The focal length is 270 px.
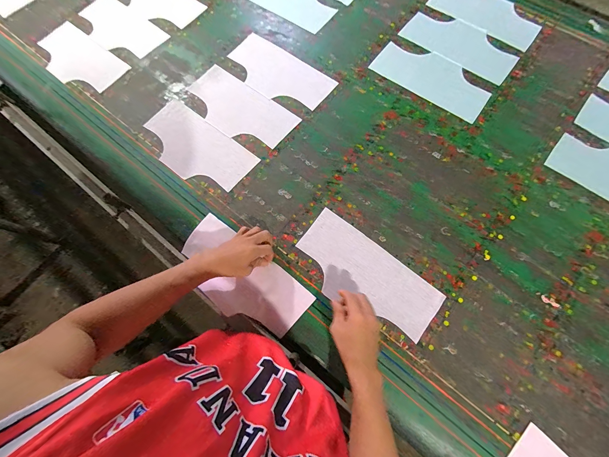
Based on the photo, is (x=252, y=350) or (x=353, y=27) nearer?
(x=252, y=350)

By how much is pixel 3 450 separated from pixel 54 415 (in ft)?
0.09

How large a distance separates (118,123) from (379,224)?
0.71 metres

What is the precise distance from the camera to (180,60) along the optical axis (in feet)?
2.48

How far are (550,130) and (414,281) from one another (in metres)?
0.52

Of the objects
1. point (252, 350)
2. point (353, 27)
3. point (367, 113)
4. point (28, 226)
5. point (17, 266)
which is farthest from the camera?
point (17, 266)

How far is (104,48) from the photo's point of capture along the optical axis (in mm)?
856

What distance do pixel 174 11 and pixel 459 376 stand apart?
1431 millimetres

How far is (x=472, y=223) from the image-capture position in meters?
0.59

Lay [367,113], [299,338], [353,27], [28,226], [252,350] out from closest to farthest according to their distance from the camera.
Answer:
[252,350], [299,338], [367,113], [353,27], [28,226]

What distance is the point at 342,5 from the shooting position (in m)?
0.81

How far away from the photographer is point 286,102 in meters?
0.70

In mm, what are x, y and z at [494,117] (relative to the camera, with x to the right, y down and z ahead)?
(475, -277, 669)

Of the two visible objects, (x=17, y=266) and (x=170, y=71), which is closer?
(x=170, y=71)

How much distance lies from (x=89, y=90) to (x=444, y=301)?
3.440 ft

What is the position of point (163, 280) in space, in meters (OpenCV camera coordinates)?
(-0.236, 0.087, 0.448)

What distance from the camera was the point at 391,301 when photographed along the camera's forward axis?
54.3cm

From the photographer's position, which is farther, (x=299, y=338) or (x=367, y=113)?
(x=367, y=113)

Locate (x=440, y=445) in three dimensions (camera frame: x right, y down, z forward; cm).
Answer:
(23.7, 37.7, 46.6)

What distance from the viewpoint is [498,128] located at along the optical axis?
658 mm

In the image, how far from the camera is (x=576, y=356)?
49.8 centimetres

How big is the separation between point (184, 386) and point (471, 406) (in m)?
0.51

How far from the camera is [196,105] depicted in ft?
2.33
